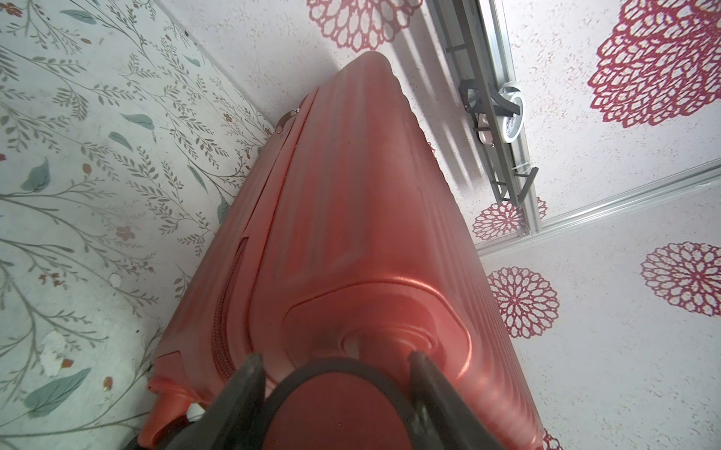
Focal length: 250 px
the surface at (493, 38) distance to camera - 413 mm.
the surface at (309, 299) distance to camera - 122 mm.
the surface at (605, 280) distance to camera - 662 mm.
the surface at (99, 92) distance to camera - 261 mm.
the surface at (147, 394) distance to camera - 204 mm.
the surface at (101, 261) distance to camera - 212 mm.
